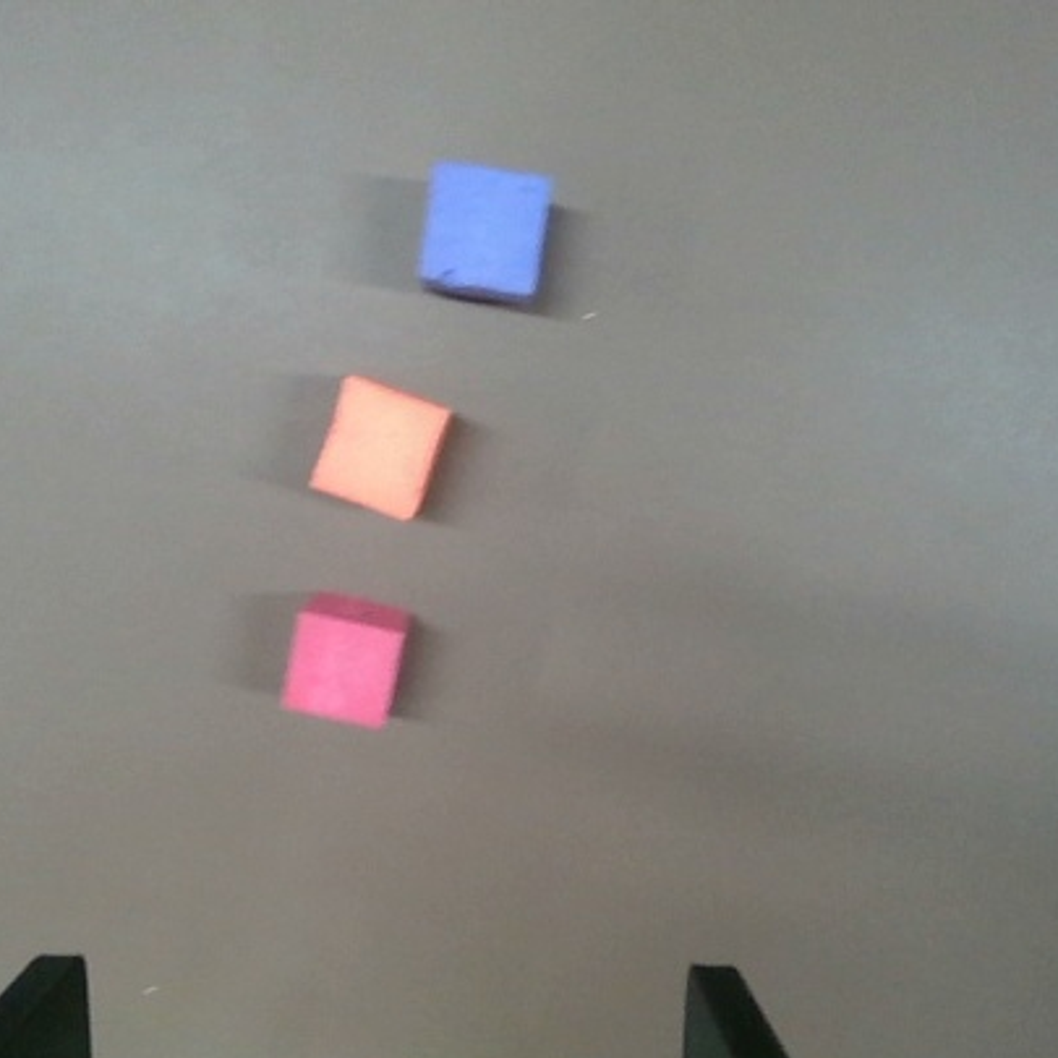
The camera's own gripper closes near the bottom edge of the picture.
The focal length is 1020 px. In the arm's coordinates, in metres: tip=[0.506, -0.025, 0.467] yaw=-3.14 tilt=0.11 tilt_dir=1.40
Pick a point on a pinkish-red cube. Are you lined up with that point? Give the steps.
Pinkish-red cube: at (343, 662)
Going straight down, the gripper lands at: (450, 588)
Gap right in the picture ≈ -0.061 m
Gap up in the picture ≈ -0.033 m
Picture right, in the arm's axes = (cos(yaw), sin(yaw)) = (cos(-3.14), sin(-3.14)) = (-1.000, -0.002)
Picture up, in the arm's axes = (-sin(yaw), cos(yaw)) = (0.002, -1.000)
Move = gap right × picture right + gap up × picture up = -0.061 × (-1.000, -0.002) + (-0.033) × (0.002, -1.000) = (0.061, 0.033) m
New position = tip + move = (0.506, -0.025) + (0.061, 0.033) = (0.567, 0.008) m
Length of the move = √(0.061² + 0.033²) = 0.069 m
Lined up (within 0.02 m)? 0.069 ≥ 0.02, so no
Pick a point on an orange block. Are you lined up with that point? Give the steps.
Orange block: at (380, 450)
Going straight down, the gripper lands at: (450, 588)
Gap right in the picture ≈ -0.036 m
Gap up in the picture ≈ 0.086 m
Picture right, in the arm's axes = (cos(yaw), sin(yaw)) = (cos(-3.14), sin(-3.14)) = (-1.000, -0.002)
Picture up, in the arm's axes = (-sin(yaw), cos(yaw)) = (0.002, -1.000)
Move = gap right × picture right + gap up × picture up = -0.036 × (-1.000, -0.002) + 0.086 × (0.002, -1.000) = (0.036, -0.086) m
New position = tip + move = (0.506, -0.025) + (0.036, -0.086) = (0.542, -0.111) m
Length of the move = √(0.036² + (-0.086)²) = 0.093 m
Lined up (within 0.02 m)? 0.093 ≥ 0.02, so no
